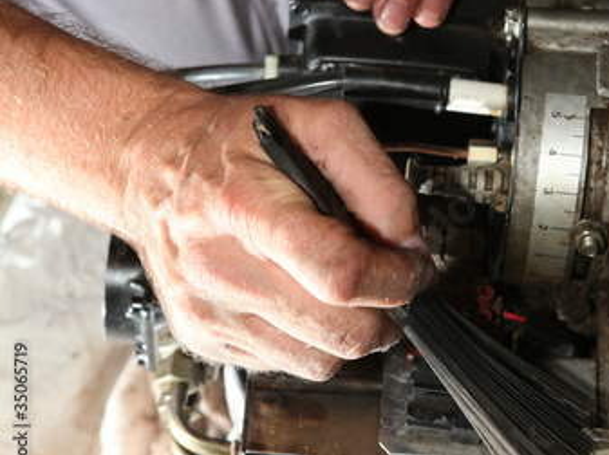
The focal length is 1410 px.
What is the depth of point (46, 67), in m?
0.601
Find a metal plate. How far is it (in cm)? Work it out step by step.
Pixel: (557, 185)
Endpoints: (546, 275), (570, 94)
Apparent size = √((570 - 546)² + (275 - 94)²) = 183 px
Actual size ≈ 7.5 cm
Depth = focal length × actual size / apparent size = 1410 × 7.5 / 183 = 57.8 cm
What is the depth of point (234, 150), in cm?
53.7
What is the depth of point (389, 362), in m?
0.579
